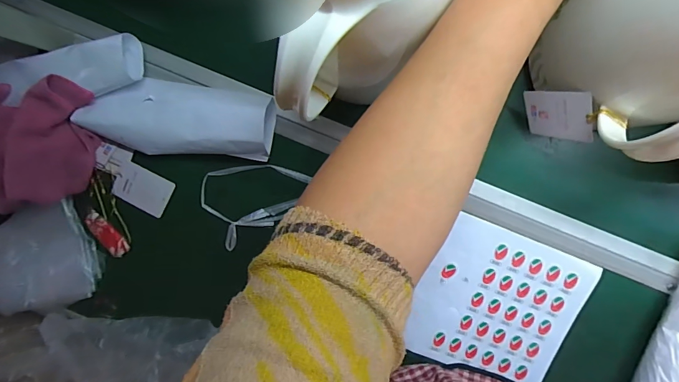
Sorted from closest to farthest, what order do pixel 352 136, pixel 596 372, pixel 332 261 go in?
pixel 332 261
pixel 352 136
pixel 596 372

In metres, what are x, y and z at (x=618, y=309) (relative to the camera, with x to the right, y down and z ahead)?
(0.337, 0.143, 0.456)

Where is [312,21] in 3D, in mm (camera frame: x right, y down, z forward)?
(-16, -98, 217)

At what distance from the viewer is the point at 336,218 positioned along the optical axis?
0.702 feet

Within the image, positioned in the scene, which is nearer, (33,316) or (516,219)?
(516,219)

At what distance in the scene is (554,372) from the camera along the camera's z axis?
472 millimetres

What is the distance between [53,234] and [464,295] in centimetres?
55.2

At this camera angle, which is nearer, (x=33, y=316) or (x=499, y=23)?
(x=499, y=23)

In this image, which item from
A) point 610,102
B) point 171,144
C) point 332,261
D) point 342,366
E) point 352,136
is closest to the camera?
point 342,366

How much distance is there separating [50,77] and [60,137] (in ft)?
0.21

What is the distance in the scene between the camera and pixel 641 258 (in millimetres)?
446

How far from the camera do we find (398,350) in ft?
0.74

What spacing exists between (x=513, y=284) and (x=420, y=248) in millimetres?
296

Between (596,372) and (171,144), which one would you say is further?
(596,372)

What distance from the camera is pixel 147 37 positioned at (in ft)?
1.48

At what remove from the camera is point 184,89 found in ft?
1.47

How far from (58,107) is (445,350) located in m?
0.54

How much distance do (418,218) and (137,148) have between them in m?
0.37

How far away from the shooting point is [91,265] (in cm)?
48.6

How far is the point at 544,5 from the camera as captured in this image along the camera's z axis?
0.22 m

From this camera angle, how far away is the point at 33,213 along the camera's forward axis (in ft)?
1.70

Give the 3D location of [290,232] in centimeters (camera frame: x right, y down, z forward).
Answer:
(-2.9, 2.5, 22.5)

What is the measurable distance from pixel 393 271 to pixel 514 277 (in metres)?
0.31
